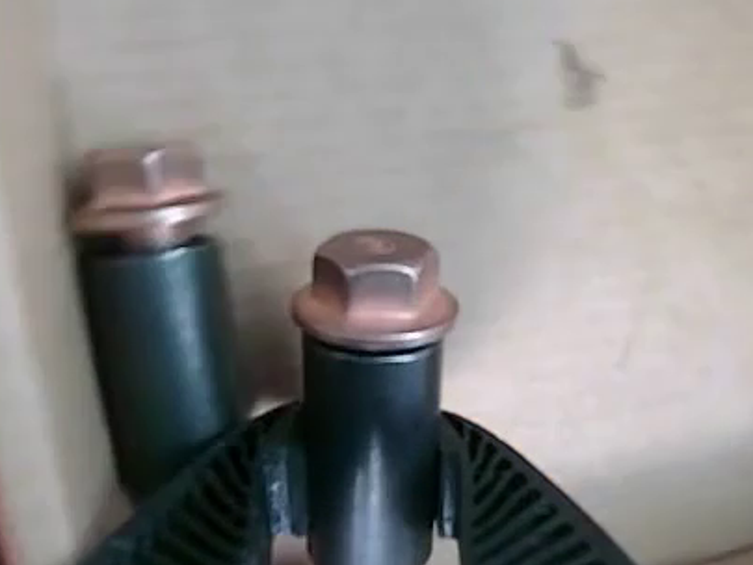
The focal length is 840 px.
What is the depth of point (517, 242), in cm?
16.1
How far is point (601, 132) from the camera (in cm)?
16.3
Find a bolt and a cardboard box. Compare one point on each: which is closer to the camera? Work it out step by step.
Bolt: at (149, 196), depth ≈ 12.6 cm
Cardboard box: at (670, 91), depth ≈ 16.7 cm
Comparison: 12.6 < 16.7
Answer: bolt
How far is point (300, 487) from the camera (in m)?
0.123
